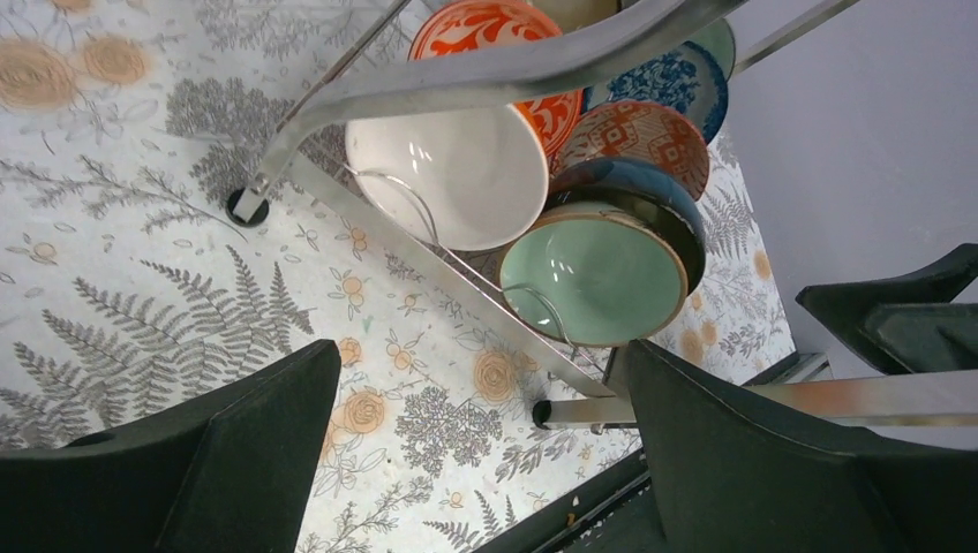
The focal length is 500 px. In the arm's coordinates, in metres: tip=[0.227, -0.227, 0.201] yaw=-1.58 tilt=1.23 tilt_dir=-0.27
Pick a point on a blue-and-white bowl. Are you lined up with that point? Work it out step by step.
Blue-and-white bowl: at (677, 81)
Going straight down, the gripper lands at: (304, 383)
Error right in the image ≈ 0.263 m
Error up in the image ≈ 0.264 m
Image right, in the arm's axes = (cos(yaw), sin(yaw)) = (cos(-1.58), sin(-1.58)) = (-0.009, -1.000)
Image up, in the arm's axes = (-sin(yaw), cos(yaw)) = (1.000, -0.009)
Move = error right · image right + error up · image up = 0.263 · (-0.009, -1.000) + 0.264 · (1.000, -0.009) = (0.262, -0.265) m
Target = tip + move = (0.227, -0.227) + (0.262, -0.265) = (0.489, -0.492) m
Length of the move = √(0.262² + (-0.265)²) = 0.373 m
Lined up (within 0.02 m)? 0.373 ≥ 0.02, so no
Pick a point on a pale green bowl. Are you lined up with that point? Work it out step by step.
Pale green bowl: at (599, 265)
Going straight down, the gripper lands at: (304, 383)
Error right in the image ≈ 0.161 m
Error up in the image ≈ 0.079 m
Image right, in the arm's axes = (cos(yaw), sin(yaw)) = (cos(-1.58), sin(-1.58)) = (-0.009, -1.000)
Image up, in the arm's axes = (-sin(yaw), cos(yaw)) = (1.000, -0.009)
Move = error right · image right + error up · image up = 0.161 · (-0.009, -1.000) + 0.079 · (1.000, -0.009) = (0.078, -0.162) m
Target = tip + move = (0.227, -0.227) + (0.078, -0.162) = (0.305, -0.389) m
Length of the move = √(0.078² + (-0.162)²) = 0.180 m
Lined up (within 0.02 m)? 0.180 ≥ 0.02, so no
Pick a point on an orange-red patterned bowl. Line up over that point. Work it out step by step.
Orange-red patterned bowl: at (476, 23)
Going straight down, the gripper lands at: (304, 383)
Error right in the image ≈ 0.057 m
Error up in the image ≈ 0.220 m
Image right, in the arm's axes = (cos(yaw), sin(yaw)) = (cos(-1.58), sin(-1.58)) = (-0.009, -1.000)
Image up, in the arm's axes = (-sin(yaw), cos(yaw)) = (1.000, -0.009)
Move = error right · image right + error up · image up = 0.057 · (-0.009, -1.000) + 0.220 · (1.000, -0.009) = (0.219, -0.059) m
Target = tip + move = (0.227, -0.227) + (0.219, -0.059) = (0.446, -0.286) m
Length of the move = √(0.219² + (-0.059)²) = 0.227 m
Lined up to begin with (within 0.02 m)? 0.227 ≥ 0.02, so no
